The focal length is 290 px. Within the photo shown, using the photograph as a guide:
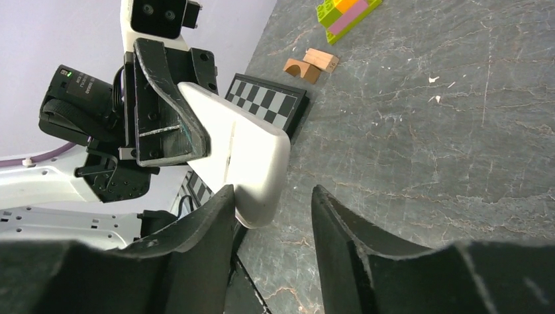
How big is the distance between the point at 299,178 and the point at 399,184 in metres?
0.16

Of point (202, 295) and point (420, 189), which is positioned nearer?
point (202, 295)

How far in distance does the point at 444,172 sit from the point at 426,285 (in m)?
0.26

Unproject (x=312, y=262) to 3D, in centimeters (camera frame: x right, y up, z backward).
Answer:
(4.4, -13.2, -35.9)

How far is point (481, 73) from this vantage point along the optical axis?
0.27m

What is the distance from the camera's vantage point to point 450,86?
0.29 meters

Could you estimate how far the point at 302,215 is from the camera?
1.310 feet

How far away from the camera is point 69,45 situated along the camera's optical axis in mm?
602

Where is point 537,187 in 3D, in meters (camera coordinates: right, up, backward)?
(0.193, -0.023, -0.212)

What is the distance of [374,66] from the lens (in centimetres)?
37.8

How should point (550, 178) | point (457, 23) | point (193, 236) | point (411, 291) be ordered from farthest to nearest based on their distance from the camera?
point (457, 23) → point (550, 178) → point (193, 236) → point (411, 291)

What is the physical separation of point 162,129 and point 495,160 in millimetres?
267

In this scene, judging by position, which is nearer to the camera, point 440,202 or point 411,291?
point 411,291

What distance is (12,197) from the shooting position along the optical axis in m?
0.33

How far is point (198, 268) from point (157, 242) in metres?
0.01

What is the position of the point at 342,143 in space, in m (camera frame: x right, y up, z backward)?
(0.087, 0.019, -0.380)

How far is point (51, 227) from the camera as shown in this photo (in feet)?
1.32

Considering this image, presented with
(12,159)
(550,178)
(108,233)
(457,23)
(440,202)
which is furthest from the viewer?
(108,233)

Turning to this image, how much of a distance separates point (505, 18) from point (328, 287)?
31.1cm

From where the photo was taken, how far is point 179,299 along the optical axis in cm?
6.4

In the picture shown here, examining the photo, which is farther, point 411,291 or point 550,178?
point 550,178

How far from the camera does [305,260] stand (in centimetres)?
36.9

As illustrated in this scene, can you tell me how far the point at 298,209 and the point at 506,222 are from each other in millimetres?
241
